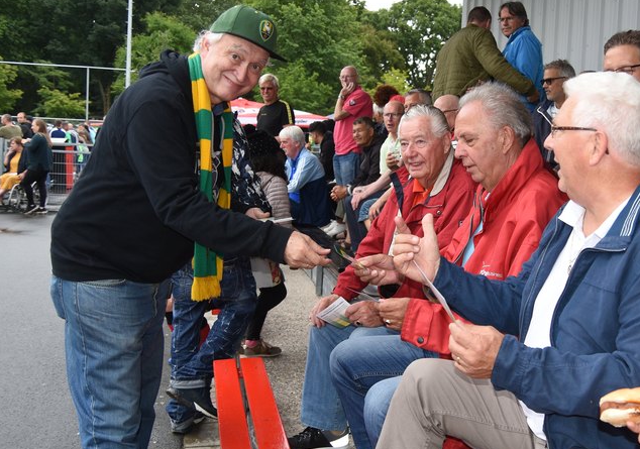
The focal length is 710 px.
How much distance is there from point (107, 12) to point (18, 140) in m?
35.8

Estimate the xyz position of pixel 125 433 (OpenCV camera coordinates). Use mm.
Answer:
(-778, 837, 2857)

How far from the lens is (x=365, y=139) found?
8.55 meters

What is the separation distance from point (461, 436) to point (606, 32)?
6.18 meters

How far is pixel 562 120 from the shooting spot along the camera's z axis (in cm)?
223

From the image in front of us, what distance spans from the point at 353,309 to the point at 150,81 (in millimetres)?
1475

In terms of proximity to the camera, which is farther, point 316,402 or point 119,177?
point 316,402

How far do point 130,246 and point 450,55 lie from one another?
4.37 m

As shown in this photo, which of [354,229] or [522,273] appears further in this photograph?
[354,229]

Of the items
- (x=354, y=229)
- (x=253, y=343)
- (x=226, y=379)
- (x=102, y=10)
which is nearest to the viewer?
(x=226, y=379)

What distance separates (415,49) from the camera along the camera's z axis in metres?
62.2

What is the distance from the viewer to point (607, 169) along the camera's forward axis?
7.01 ft

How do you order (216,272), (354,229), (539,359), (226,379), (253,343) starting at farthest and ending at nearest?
(354,229), (253,343), (226,379), (216,272), (539,359)

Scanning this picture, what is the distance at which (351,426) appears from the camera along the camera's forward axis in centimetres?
326

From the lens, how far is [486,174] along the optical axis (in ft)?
11.1

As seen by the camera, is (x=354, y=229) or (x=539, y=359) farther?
(x=354, y=229)

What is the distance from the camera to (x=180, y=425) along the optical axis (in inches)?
170

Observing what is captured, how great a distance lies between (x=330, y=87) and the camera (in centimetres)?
3583

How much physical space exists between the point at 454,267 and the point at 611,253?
2.47 ft

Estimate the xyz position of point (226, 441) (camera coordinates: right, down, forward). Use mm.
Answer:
(-424, 985, 3236)

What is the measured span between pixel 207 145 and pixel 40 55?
5358 cm

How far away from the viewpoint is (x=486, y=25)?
21.5 feet

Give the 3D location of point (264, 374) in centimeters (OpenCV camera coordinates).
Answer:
(-31, 85, 403)
